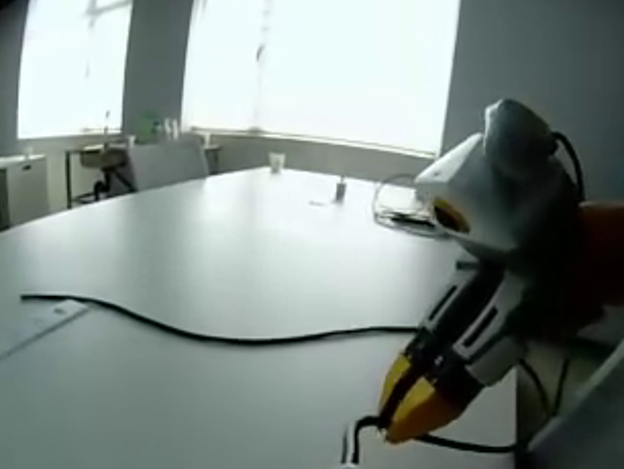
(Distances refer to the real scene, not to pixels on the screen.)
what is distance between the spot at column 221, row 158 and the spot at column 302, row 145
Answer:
They're about 0.65 metres apart.
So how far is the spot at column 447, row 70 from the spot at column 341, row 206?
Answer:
It comes to 1.48 metres.
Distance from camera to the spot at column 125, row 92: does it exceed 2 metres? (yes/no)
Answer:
Yes
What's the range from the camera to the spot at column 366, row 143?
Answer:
Its depth is about 2.63 metres.
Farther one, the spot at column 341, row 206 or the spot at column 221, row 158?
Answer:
The spot at column 221, row 158 lies farther out.
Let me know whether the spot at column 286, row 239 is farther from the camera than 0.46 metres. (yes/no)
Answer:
Yes
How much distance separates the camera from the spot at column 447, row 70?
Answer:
It's roughly 2.33 metres from the lens.
